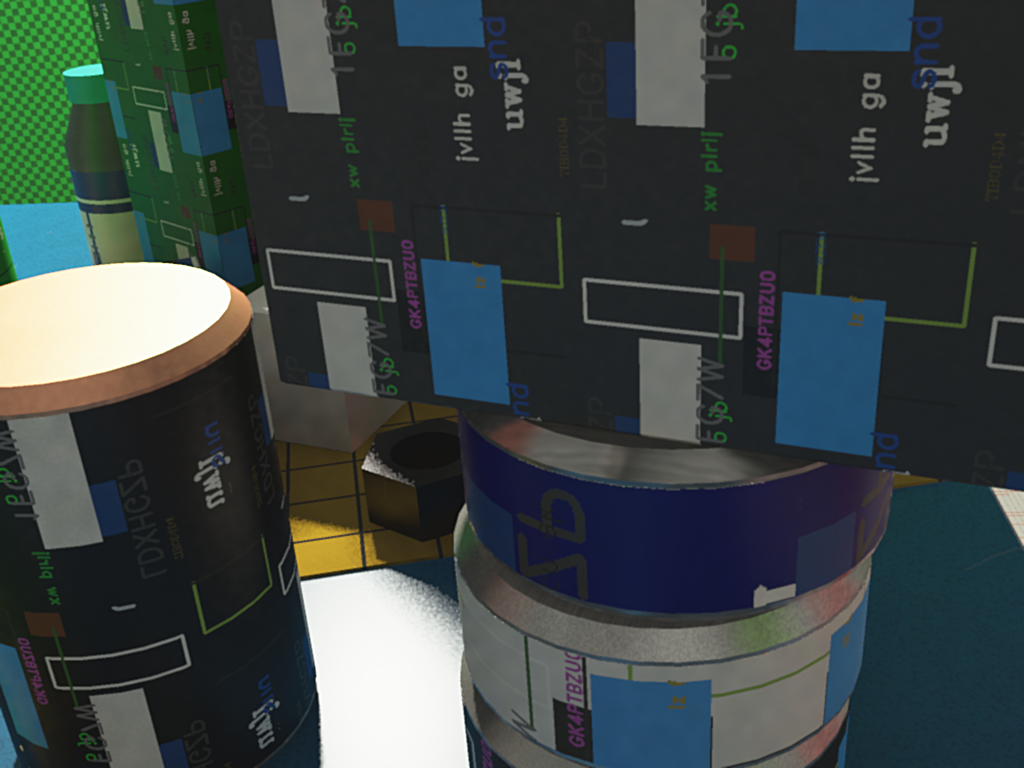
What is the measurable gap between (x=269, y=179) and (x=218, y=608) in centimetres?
9.8

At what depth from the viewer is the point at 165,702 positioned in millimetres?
240

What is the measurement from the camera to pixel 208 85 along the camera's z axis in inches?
18.22

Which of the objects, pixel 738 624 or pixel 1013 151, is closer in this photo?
pixel 1013 151

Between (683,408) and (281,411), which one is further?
(281,411)

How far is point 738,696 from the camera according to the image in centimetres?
19.8

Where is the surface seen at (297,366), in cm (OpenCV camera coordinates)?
(-4.0, -0.3, 20.9)

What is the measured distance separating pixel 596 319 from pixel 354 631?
0.539 ft

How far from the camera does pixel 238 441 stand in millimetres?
235

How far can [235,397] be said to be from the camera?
232 mm

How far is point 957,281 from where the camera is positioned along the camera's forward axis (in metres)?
0.154

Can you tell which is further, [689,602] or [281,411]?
[281,411]

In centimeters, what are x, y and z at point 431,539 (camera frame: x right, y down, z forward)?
(-2.5, 4.8, 34.6)

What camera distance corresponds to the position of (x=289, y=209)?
0.194m

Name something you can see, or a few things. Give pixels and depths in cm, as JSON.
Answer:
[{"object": "nut", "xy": [411, 491], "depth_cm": 33.8}]

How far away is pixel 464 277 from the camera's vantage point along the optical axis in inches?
7.30

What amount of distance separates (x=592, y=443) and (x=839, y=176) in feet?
0.194

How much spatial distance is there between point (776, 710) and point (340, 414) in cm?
22.4
